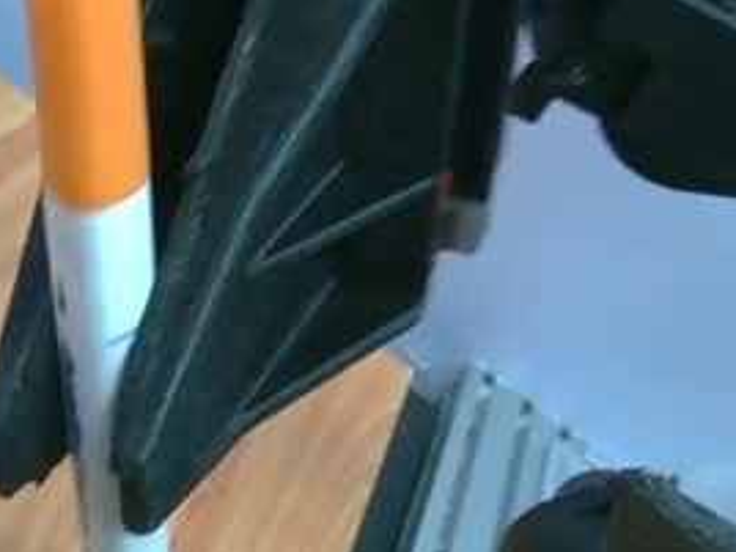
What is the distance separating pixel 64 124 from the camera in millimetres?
130

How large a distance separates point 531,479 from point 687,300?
138mm

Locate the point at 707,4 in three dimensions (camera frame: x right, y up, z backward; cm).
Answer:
(7.1, 5.7, -26.2)

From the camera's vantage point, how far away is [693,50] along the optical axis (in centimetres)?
26.6

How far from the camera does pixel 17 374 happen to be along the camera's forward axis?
148 mm

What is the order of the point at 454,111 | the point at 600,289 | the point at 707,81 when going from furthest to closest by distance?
1. the point at 600,289
2. the point at 707,81
3. the point at 454,111

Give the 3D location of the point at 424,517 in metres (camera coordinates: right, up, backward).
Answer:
(0.028, -0.123, -0.602)

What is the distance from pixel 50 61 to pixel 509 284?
24.07 inches

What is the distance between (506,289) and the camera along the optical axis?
72.8 cm

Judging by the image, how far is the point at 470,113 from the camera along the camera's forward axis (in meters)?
0.21

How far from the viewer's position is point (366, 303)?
0.20 meters

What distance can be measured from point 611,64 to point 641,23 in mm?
11

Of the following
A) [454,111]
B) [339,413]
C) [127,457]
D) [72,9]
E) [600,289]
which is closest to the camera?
[72,9]

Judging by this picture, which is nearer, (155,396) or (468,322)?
(155,396)

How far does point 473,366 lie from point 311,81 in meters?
0.60

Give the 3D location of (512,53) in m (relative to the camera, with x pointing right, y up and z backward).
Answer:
(0.023, 0.037, -0.203)

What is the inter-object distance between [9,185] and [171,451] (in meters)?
0.48

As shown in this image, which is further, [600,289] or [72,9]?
[600,289]

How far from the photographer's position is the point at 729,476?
0.41 meters

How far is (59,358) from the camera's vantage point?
150mm

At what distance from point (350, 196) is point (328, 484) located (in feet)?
1.32

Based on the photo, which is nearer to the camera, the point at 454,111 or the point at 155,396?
the point at 155,396

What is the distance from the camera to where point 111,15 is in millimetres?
127
